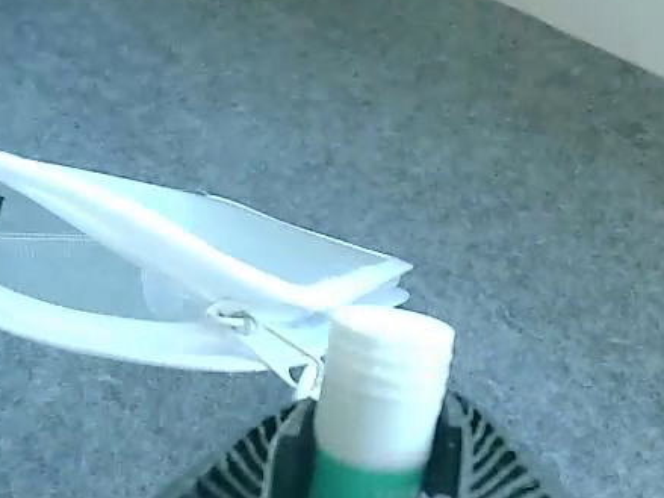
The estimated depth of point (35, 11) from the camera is 22.2 inches.
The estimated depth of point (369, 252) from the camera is 14.1 inches.
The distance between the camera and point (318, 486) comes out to 4.6 inches.
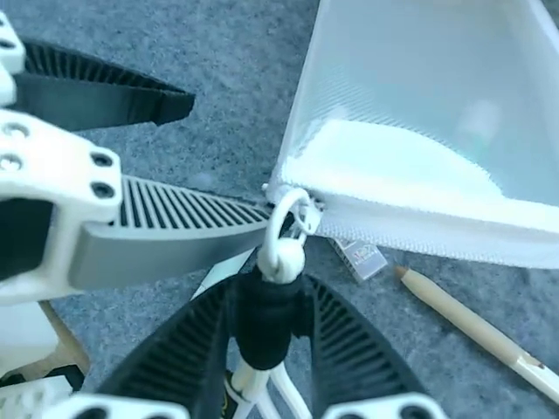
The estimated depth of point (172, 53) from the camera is 10.3 inches.
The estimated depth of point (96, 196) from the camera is 3.2 inches.
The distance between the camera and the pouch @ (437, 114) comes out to 8.5 inches.
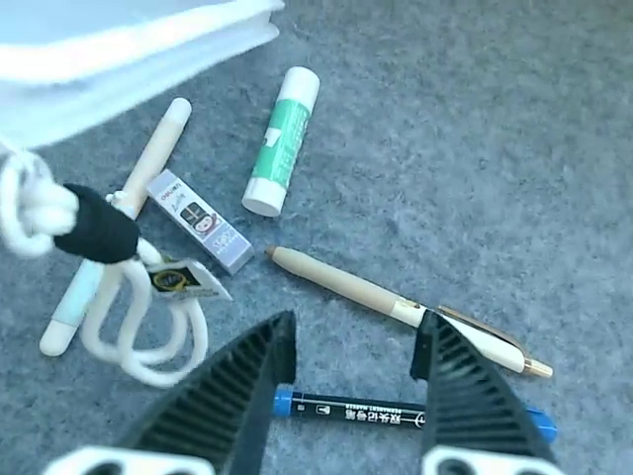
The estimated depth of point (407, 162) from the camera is 9.7 inches.
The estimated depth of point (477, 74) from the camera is 10.6 inches.
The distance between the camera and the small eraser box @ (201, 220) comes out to 8.4 inches.
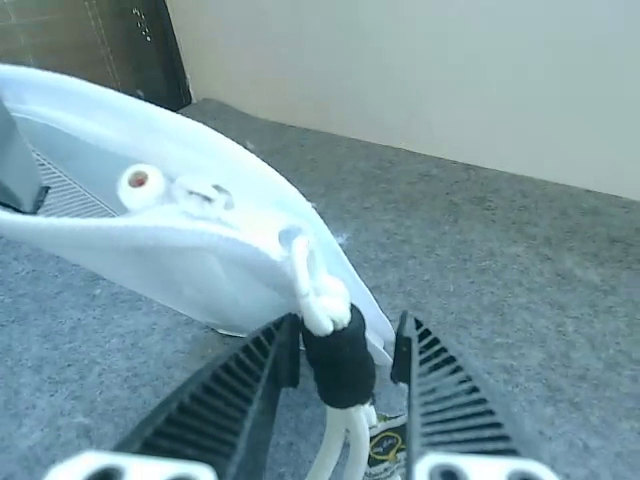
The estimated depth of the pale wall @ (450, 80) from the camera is 17.2 inches.
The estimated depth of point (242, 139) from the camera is 22.9 inches.
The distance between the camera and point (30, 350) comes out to 12.3 inches.
